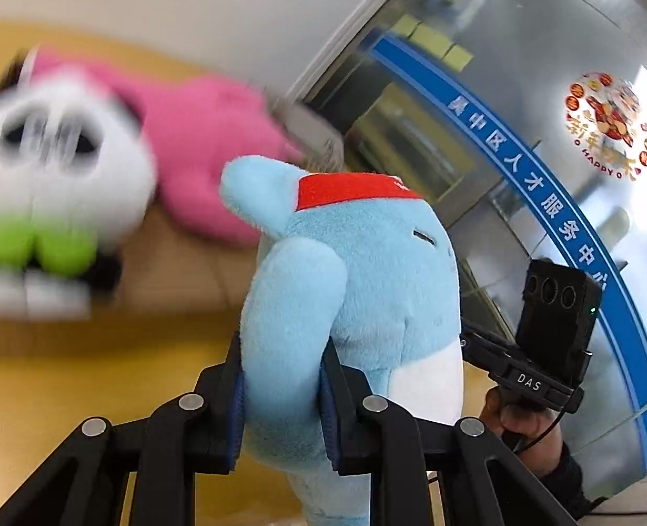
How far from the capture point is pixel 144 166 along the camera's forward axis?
19.8cm

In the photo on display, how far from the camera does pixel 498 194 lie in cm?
79.6

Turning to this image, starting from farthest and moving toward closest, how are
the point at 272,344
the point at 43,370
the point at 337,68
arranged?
the point at 337,68 → the point at 43,370 → the point at 272,344

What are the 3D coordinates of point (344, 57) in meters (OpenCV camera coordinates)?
(0.101, -0.759, 1.037)

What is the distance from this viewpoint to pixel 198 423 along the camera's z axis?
0.074 metres

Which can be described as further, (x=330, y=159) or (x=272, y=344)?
(x=330, y=159)

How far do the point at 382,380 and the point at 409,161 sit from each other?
93.5cm

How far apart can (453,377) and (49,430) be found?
24.5 cm

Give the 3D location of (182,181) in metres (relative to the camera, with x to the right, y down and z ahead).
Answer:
(-0.147, -0.086, 0.312)

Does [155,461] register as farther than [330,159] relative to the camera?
No

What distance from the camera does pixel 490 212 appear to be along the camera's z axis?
0.816 m

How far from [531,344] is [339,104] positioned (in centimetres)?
107.3

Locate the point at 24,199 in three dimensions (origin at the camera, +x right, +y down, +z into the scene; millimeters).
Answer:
(-181, -39, 133)

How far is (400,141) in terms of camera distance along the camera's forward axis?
965 mm

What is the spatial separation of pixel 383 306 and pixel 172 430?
88 mm

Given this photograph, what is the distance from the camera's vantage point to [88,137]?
159mm

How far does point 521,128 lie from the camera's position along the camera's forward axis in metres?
0.732

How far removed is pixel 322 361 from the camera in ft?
0.360

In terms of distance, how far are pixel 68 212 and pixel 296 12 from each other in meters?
1.030

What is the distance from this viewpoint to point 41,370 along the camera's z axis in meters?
0.154

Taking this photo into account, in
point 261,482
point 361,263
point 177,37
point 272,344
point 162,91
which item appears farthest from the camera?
point 177,37

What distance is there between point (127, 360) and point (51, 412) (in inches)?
3.06

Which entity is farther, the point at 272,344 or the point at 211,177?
the point at 211,177
